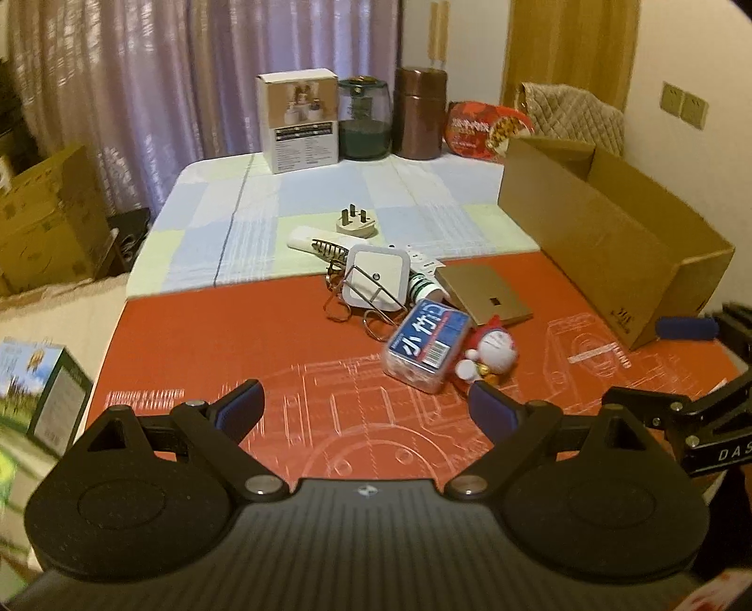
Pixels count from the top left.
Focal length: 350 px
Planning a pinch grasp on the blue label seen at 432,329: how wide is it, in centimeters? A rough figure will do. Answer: About 5 cm.
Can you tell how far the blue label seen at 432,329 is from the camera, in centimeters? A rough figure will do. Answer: About 32 cm.
